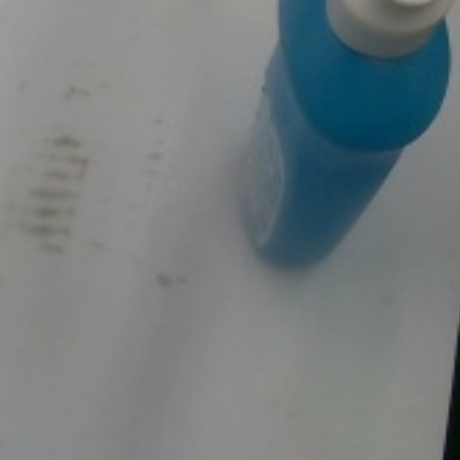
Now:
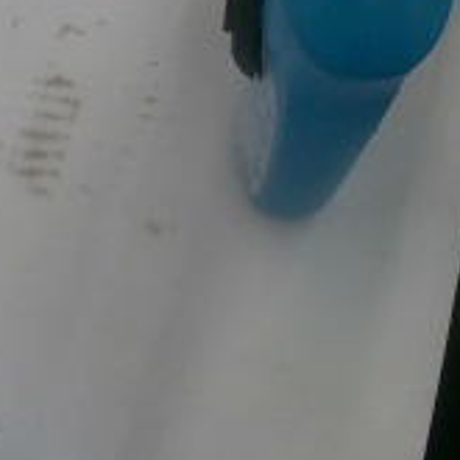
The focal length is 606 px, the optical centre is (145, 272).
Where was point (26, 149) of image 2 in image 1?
[37, 207]
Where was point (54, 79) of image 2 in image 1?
[62, 139]
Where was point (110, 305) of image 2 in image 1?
[125, 358]
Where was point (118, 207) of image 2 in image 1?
[129, 262]
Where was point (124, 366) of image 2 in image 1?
[141, 418]
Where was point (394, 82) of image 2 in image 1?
[395, 153]
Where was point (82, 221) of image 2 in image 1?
[94, 276]
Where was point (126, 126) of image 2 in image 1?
[134, 183]
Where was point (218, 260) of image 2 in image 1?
[229, 310]
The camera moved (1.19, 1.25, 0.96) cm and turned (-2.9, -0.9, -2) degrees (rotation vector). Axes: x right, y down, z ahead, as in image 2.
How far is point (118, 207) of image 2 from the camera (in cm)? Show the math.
Same point in image 1: (129, 262)
Lens distortion: small
With the camera's turn undone = (129, 262) rotated by (2.9, 0.9, 2) degrees = (139, 231)
Shift in y = 231 - 207 = 24 px
Pixels from centre = 231 - 272 = -41 px
Depth = (focal length * move down - pixels from centre * move ahead) / shift = (606 * 1.25 - (-41) * 0.96) / 24 = (757.5 - (-39.36)) / 24 = 796.86 / 24 = 33.2 cm
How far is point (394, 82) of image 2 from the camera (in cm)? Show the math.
Same point in image 1: (395, 153)
Lens distortion: small
With the camera's turn undone = (395, 153) rotated by (2.9, 0.9, 2) degrees = (414, 129)
Shift in y = 129 - 82 = 47 px
Pixels from centre = 129 - 272 = -143 px
Depth = (focal length * move down - pixels from centre * move ahead) / shift = (606 * 1.25 - (-143) * 0.96) / 47 = (757.5 - (-137.28)) / 47 = 894.78 / 47 = 19.0 cm
